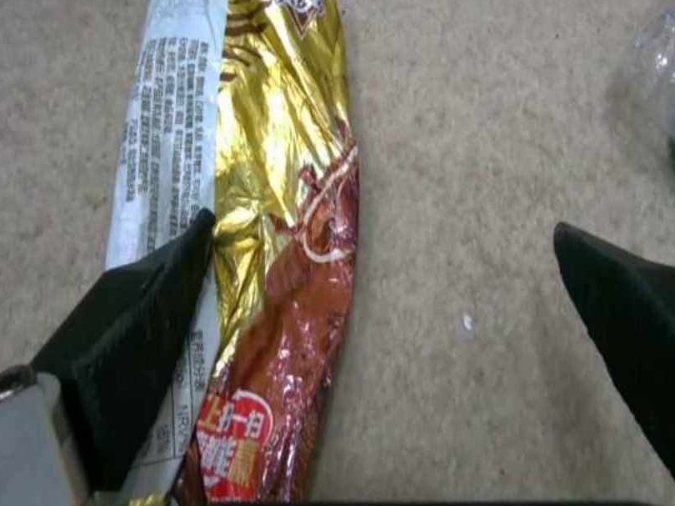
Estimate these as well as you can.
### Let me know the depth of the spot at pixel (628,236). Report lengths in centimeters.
15.7 centimeters from the camera.

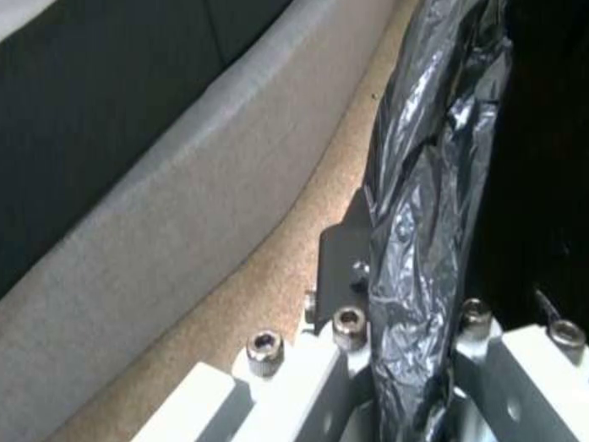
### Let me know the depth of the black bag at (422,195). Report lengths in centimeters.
9.8 centimeters from the camera.

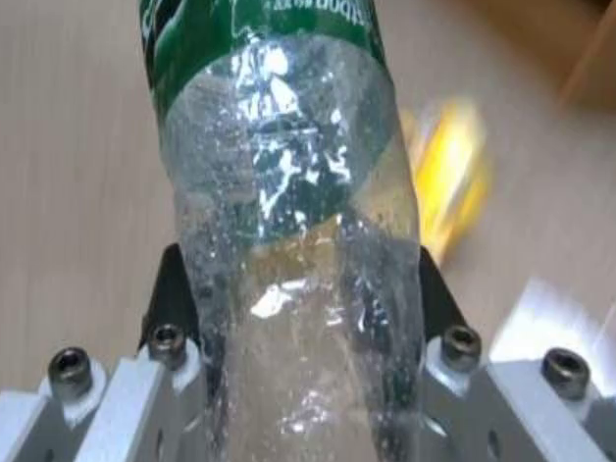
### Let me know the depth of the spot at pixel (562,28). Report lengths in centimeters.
61.8 centimeters from the camera.

